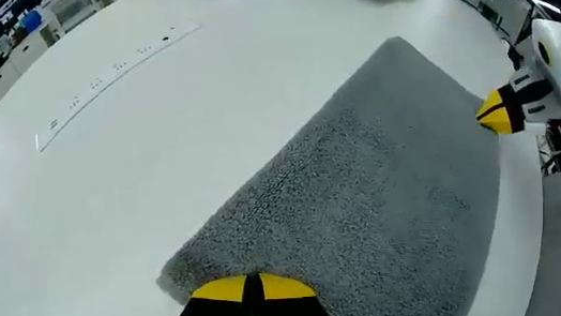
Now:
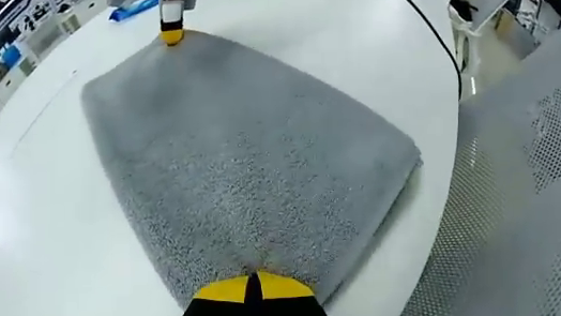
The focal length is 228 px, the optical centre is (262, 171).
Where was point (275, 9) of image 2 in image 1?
[429, 48]
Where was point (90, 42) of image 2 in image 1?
[167, 7]
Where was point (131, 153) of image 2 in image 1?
[426, 226]
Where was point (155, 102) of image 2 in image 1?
[418, 152]
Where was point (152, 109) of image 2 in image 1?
[421, 163]
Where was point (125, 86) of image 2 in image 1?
[350, 104]
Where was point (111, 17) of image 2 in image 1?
out of view
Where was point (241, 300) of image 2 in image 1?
on the gripper
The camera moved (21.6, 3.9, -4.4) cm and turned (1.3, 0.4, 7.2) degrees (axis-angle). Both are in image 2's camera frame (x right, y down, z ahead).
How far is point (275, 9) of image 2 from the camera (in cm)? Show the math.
Same point in image 1: (429, 48)
Lens distortion: too large to triangulate
Depth by eye ≈ 29.6 cm
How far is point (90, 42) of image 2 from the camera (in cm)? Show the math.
Same point in image 1: (167, 7)
Lens distortion: too large to triangulate
Depth by eye ≈ 39.3 cm
